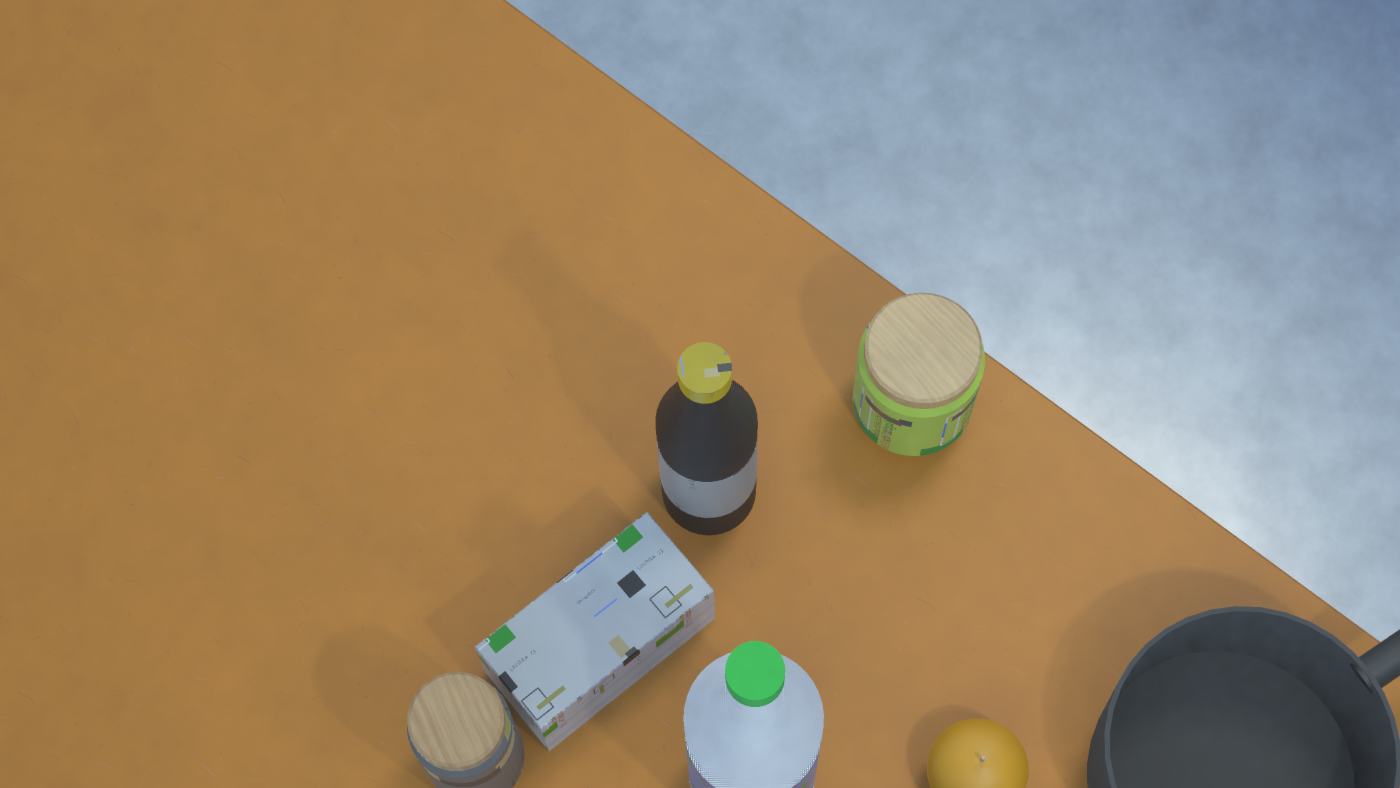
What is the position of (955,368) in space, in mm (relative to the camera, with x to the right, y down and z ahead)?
(154, -15, 1494)

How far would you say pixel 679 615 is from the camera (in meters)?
1.480

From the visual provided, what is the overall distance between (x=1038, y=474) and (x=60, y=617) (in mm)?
624

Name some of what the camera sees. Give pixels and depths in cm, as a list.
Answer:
- box (597,631): 147.7 cm

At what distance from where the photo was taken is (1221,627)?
4.867 ft

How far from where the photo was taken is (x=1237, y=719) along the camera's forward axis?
1522 millimetres

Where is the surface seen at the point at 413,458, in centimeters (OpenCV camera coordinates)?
(-18.3, 4.1, 158.9)

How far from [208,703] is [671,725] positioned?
0.943 ft

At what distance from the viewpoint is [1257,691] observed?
5.011ft

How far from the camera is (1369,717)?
1.462 metres

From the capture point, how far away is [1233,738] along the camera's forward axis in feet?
4.981

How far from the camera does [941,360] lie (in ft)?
4.908

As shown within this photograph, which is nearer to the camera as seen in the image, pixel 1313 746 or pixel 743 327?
pixel 1313 746

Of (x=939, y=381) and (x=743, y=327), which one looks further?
(x=743, y=327)

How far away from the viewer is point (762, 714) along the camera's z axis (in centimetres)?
126.4

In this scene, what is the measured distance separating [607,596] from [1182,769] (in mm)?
367

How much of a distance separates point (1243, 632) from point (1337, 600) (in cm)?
99.6

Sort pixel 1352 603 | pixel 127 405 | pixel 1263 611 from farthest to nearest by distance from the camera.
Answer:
pixel 1352 603
pixel 127 405
pixel 1263 611
